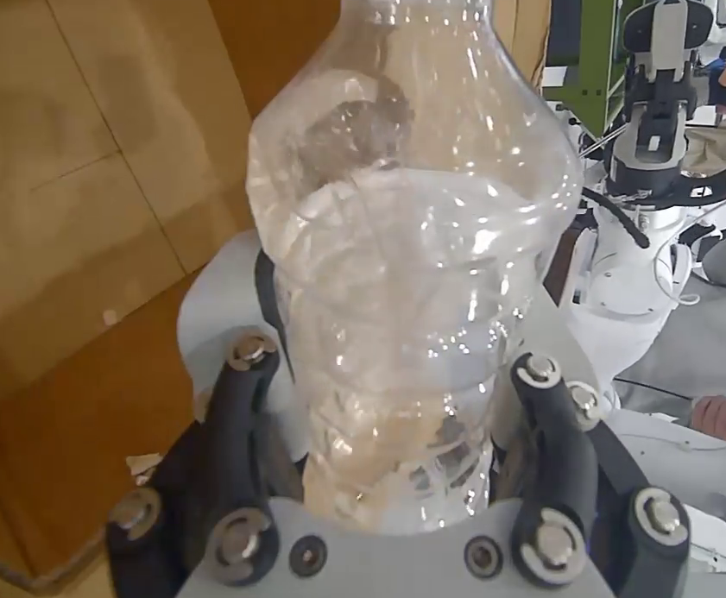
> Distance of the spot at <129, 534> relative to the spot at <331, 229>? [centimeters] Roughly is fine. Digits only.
6
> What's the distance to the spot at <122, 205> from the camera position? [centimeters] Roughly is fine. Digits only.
31
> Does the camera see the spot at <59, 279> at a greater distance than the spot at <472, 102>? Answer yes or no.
Yes.
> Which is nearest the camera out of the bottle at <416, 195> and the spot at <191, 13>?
bottle at <416, 195>
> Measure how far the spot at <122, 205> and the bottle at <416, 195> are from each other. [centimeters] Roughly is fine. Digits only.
31
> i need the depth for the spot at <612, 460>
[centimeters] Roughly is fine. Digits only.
7
